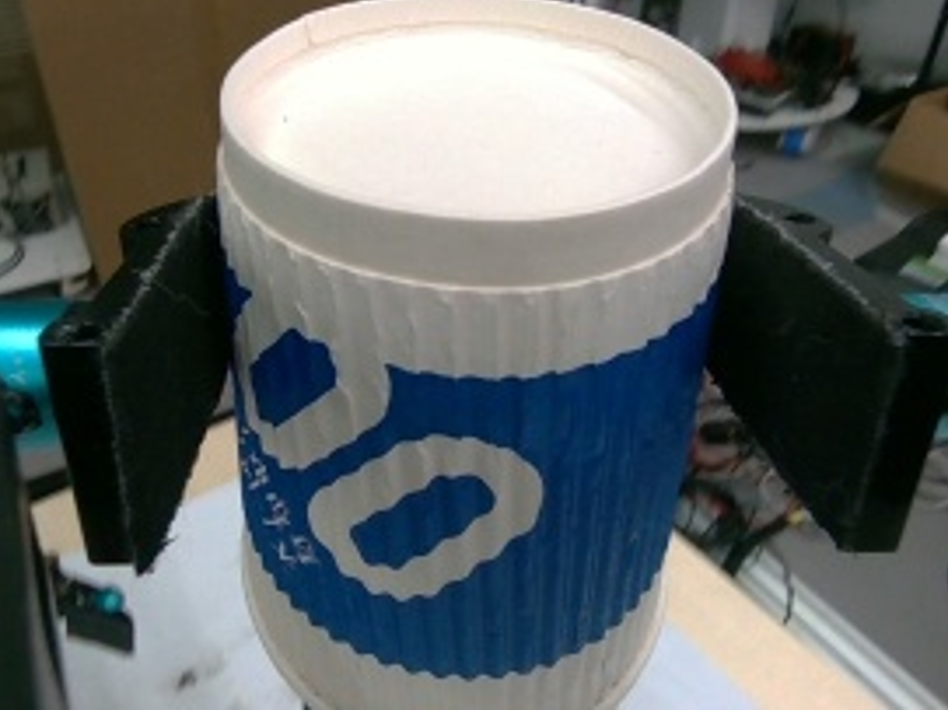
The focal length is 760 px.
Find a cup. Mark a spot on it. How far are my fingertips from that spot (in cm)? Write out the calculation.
Where the fingertips would meet: pixel (465, 333), depth ~ 11.2 cm
Cup: pixel (474, 176), depth ~ 7.6 cm
Forward = object depth - fingertip depth = 7.6 - 11.2 = -3.6 cm
Right of the fingertips ~ -0.2 cm
Down from the fingertips ~ -1.8 cm
Straight-line distance = sqrt(forward**2 + right**2 + down**2) = sqrt((-3.6)**2 + (-0.2)**2 + (-1.8)**2) = 4.0 cm
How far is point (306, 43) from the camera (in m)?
0.103
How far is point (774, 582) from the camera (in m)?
1.302
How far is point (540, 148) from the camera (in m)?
0.081
